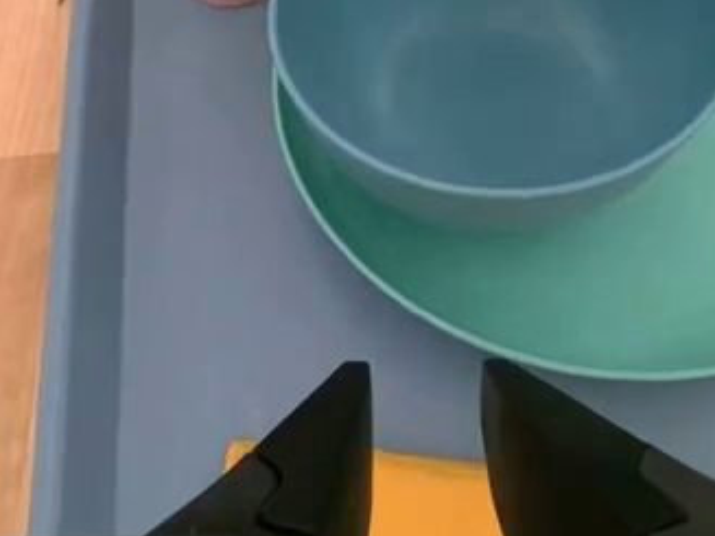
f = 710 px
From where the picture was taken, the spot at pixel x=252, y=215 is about 287 millimetres away.
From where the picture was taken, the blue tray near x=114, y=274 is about 277 millimetres away.
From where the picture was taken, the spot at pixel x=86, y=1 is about 313 millimetres away.
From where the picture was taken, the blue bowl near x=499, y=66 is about 289 millimetres away.
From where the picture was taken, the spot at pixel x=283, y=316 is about 268 millimetres away.
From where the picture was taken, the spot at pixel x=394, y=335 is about 262 millimetres away.
